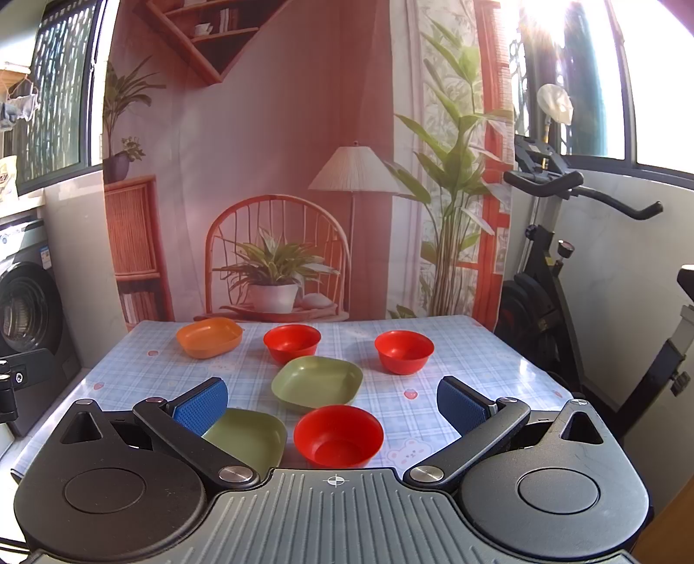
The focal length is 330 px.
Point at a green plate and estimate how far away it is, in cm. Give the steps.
Location: (309, 382)
Edges: (272, 391), (361, 372)
Apparent span = sqrt((361 - 272)**2 + (391 - 372)**2) = 91 px
True span ~ 15.9 cm
Depth = focal length * true span / apparent span = 330 * 15.9 / 91 = 57.7 cm
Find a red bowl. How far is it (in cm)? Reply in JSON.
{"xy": [403, 343], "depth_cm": 66.1}
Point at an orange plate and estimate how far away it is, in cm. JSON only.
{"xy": [217, 333], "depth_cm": 74.6}
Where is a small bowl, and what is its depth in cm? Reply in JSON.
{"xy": [333, 435], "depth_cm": 44.0}
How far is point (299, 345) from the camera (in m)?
0.686
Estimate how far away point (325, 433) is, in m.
0.439
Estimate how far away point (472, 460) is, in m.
0.061
